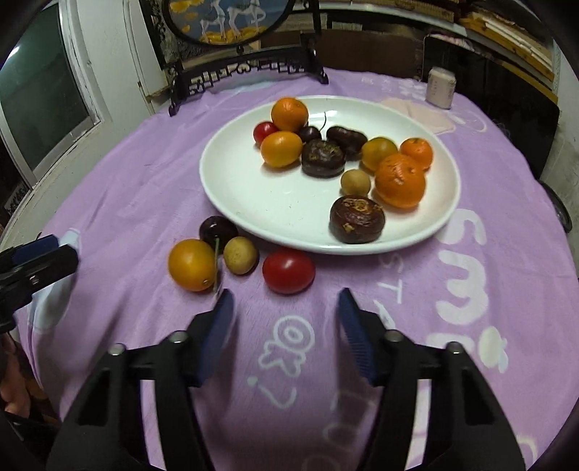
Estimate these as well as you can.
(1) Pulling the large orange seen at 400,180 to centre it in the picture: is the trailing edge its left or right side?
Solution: right
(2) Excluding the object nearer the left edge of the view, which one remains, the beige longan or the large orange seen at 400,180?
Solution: the large orange
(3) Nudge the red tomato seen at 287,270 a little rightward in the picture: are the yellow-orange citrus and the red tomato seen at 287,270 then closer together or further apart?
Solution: further apart
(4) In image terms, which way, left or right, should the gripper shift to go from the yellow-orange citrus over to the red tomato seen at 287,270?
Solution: right
